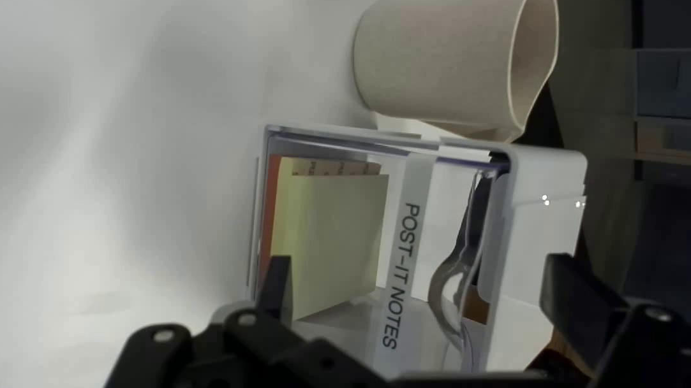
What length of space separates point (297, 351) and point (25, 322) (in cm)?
14.0

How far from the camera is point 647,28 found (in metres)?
4.157

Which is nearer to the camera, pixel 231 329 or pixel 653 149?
pixel 231 329

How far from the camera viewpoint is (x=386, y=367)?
199 mm

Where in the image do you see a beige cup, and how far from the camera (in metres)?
(438, 54), 0.259 metres

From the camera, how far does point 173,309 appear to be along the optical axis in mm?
228

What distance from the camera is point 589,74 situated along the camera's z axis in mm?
3629

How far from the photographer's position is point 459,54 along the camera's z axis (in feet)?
0.825

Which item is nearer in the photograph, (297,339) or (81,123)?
(297,339)

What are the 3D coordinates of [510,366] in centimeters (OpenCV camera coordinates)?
(7.4, 7.8, 21.0)

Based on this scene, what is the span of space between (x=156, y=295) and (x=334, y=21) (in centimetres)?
18.4

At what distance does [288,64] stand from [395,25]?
2.72 inches

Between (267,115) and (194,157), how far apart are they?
50 mm

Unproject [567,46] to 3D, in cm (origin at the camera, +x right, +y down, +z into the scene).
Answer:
(142.7, -95.2, 308.8)

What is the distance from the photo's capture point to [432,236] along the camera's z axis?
0.187 meters

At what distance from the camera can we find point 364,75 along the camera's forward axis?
0.296 metres

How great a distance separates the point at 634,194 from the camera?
5585 millimetres

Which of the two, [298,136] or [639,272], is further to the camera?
[639,272]
